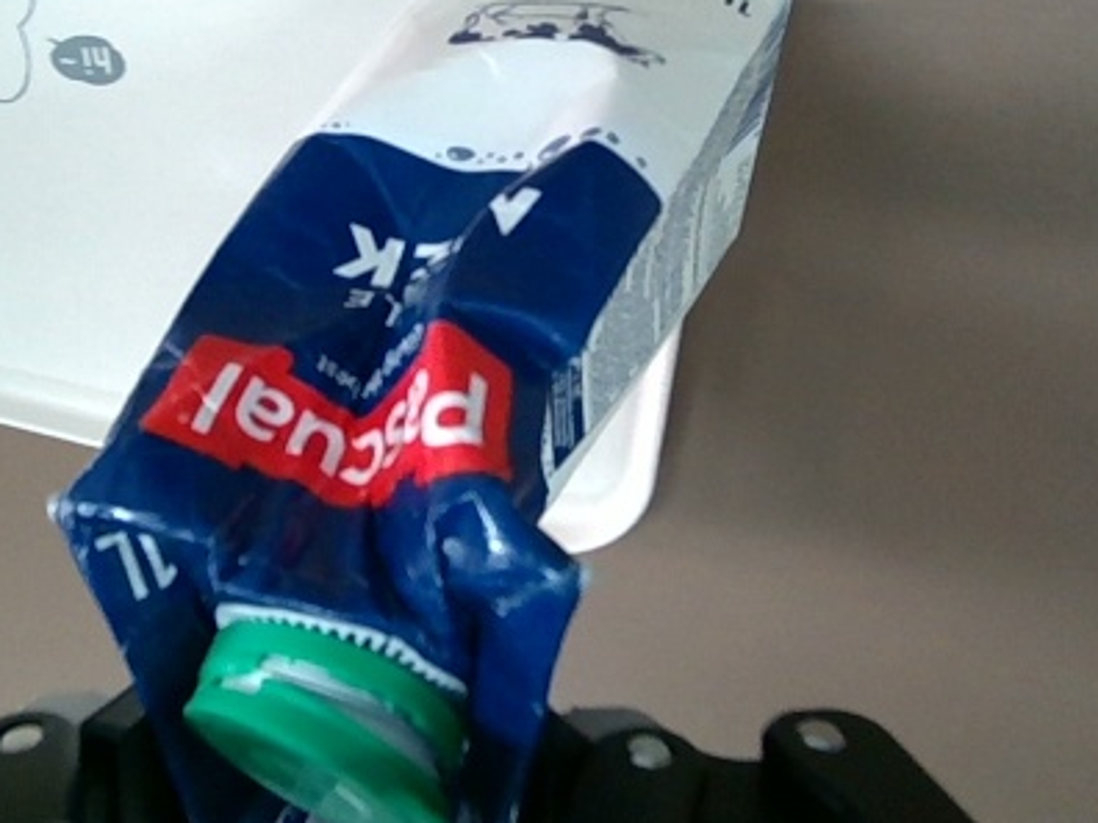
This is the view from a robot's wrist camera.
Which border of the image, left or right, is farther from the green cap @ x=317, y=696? right
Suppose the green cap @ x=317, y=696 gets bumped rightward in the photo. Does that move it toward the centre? yes
